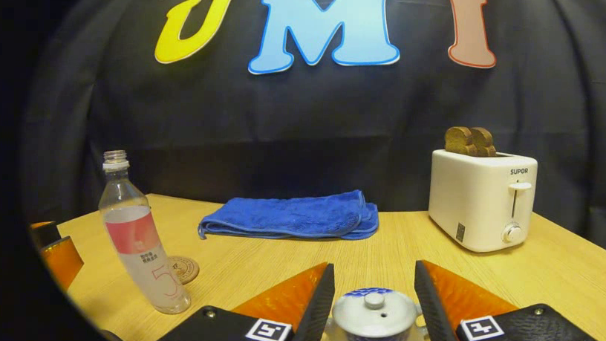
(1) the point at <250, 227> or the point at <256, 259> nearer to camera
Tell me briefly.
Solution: Closer: the point at <256, 259>
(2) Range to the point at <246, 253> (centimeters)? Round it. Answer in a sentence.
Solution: That's 37 centimetres.
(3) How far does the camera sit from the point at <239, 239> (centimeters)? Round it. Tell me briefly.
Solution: 43 centimetres from the camera.
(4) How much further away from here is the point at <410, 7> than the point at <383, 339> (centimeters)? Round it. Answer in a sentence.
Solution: It's 30 centimetres farther away.
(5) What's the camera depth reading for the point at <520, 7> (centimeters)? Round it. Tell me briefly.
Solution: About 31 centimetres.
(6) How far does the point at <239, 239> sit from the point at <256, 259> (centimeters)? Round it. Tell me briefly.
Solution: Best guess: 9 centimetres.
